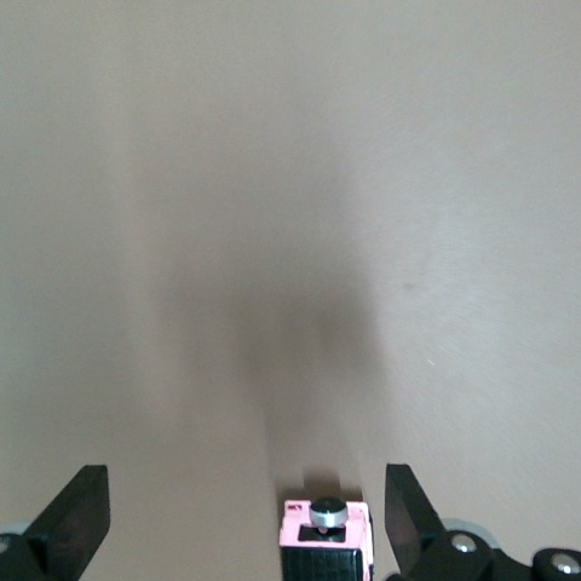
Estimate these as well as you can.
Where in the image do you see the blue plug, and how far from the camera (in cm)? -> No blue plug in this image
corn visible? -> No
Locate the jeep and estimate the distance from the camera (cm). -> (323, 545), 23.7 cm
